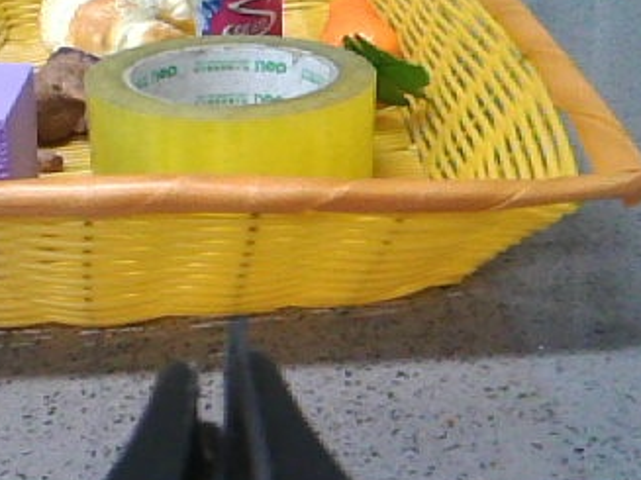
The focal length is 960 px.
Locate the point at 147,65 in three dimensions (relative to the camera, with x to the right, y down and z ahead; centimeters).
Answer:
(-6.9, -7.0, 37.9)

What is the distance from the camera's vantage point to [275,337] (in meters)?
0.304

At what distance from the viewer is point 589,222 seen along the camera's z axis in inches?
14.74

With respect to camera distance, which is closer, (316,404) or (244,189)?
(244,189)

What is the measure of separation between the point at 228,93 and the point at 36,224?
16.3cm

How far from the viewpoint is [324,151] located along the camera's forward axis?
0.331 metres

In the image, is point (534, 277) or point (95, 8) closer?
point (534, 277)

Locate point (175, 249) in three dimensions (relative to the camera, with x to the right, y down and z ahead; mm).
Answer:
(-41, 3, 272)

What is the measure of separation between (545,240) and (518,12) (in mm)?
91

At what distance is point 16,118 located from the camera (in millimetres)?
305

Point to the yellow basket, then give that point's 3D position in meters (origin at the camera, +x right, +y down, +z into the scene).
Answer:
[132, 240], at (-0.052, 0.000, 0.264)

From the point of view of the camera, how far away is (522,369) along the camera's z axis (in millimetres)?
293

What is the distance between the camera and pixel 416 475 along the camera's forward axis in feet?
0.827

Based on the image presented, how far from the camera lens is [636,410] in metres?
0.277

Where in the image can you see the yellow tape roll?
[228, 106]

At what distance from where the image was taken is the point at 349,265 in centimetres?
29.1

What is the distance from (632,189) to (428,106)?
171 millimetres

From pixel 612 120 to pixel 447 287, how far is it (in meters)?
0.077

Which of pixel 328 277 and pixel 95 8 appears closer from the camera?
pixel 328 277
